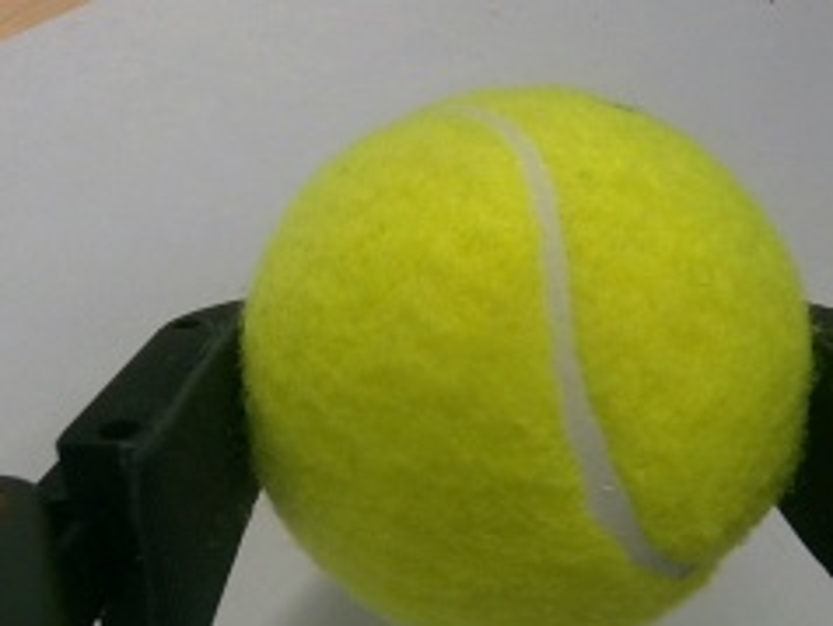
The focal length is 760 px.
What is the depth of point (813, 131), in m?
0.24
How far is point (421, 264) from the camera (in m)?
0.06
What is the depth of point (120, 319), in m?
0.17
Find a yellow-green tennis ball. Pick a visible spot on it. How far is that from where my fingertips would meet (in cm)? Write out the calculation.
Where the fingertips would meet: pixel (495, 387), depth ≈ 10.8 cm
Yellow-green tennis ball: pixel (530, 340), depth ≈ 5.8 cm
Ahead = object depth − fingertip depth = 5.8 − 10.8 = -5.0 cm
Right of the fingertips ≈ 0.1 cm
Down from the fingertips ≈ -0.1 cm
Straight-line distance = √(ahead² + right² + down²) = √((-5.0)² + 0.1² + (-0.1)²) = 5.0 cm
